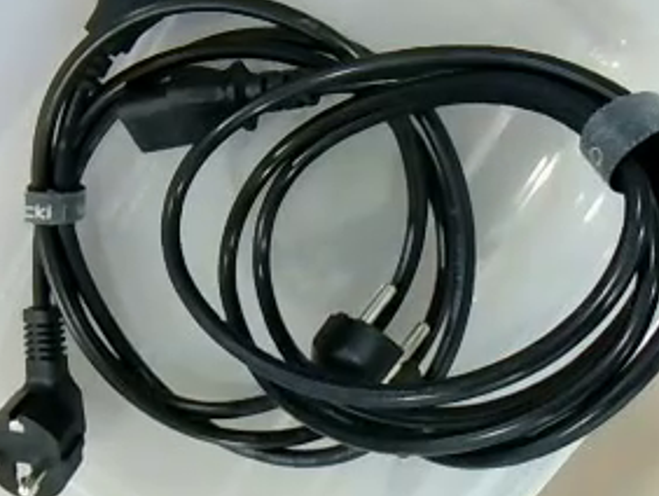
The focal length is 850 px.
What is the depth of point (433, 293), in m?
0.260
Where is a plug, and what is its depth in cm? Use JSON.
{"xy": [31, 448], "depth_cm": 27.9}
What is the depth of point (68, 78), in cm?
24.8
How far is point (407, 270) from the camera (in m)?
0.279
